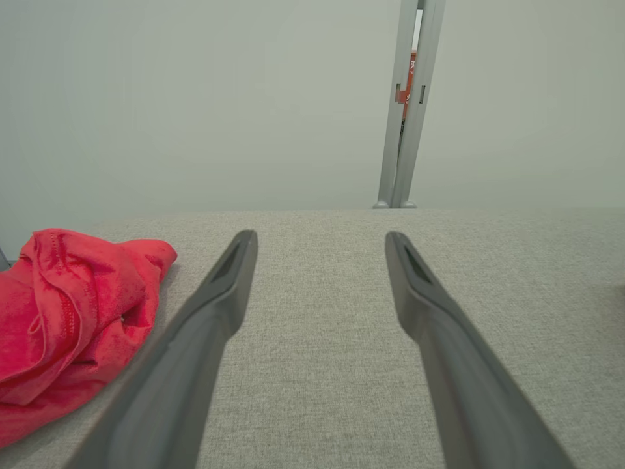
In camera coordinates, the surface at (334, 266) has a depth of 32.2 cm.
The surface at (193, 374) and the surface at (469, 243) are 36.1 cm apart.
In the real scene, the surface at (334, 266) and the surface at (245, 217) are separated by 16.3 cm, point to point.
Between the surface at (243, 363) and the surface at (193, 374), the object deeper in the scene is the surface at (243, 363).
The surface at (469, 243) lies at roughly 36.3 cm from the camera.
